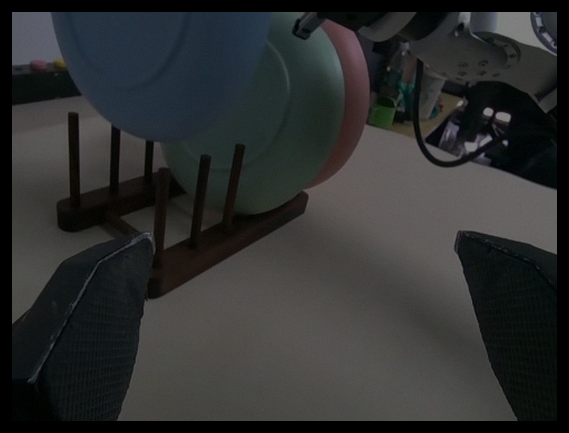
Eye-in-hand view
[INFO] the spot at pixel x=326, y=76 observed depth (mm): 324
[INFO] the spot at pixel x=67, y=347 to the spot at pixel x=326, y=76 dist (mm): 296
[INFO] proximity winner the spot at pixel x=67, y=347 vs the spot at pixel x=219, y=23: spot at pixel x=67, y=347
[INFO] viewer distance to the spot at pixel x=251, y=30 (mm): 239
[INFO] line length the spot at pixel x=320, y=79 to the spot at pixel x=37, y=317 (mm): 291
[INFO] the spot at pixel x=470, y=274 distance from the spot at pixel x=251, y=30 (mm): 191
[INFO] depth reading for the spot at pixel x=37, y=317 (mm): 63
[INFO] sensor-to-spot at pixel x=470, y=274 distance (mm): 99
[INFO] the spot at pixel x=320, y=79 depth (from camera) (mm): 323
